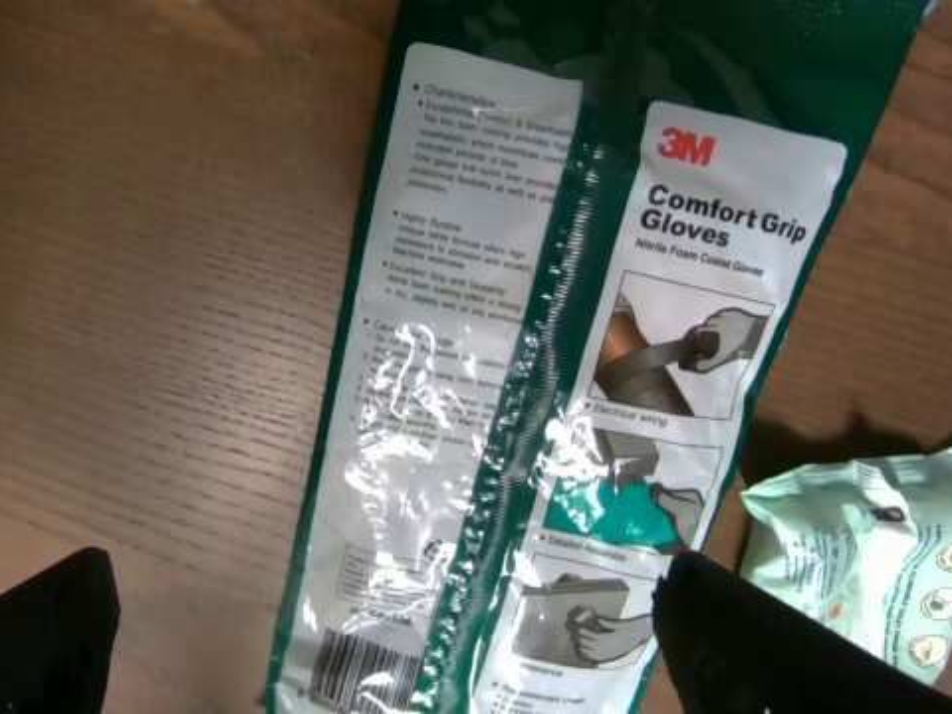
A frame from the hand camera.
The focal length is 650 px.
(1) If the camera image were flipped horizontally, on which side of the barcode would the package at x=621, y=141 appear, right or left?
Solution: left
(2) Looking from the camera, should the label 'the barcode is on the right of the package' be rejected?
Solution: yes
